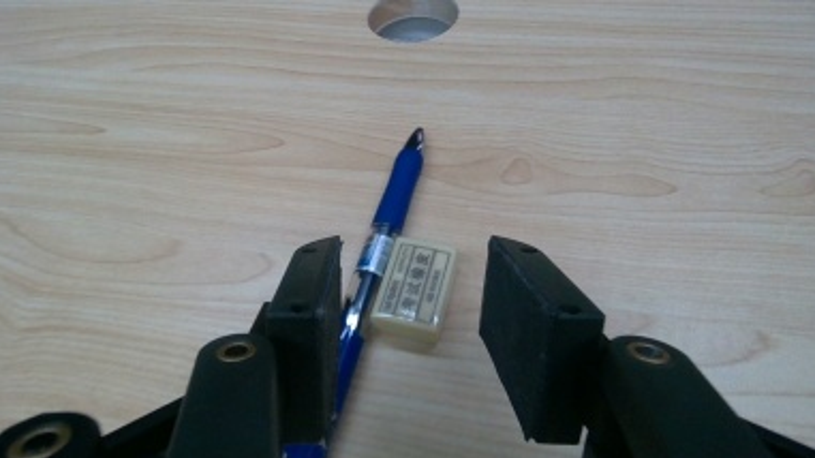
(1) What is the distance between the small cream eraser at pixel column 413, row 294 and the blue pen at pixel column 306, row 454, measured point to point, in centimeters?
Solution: approx. 5.9 centimeters
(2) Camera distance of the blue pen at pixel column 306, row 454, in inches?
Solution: approx. 5.3 inches
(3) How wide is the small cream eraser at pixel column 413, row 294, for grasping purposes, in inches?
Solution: approx. 0.9 inches
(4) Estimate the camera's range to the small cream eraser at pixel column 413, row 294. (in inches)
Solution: approx. 6.0 inches
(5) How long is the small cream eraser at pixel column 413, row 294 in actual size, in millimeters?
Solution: approx. 34 millimeters
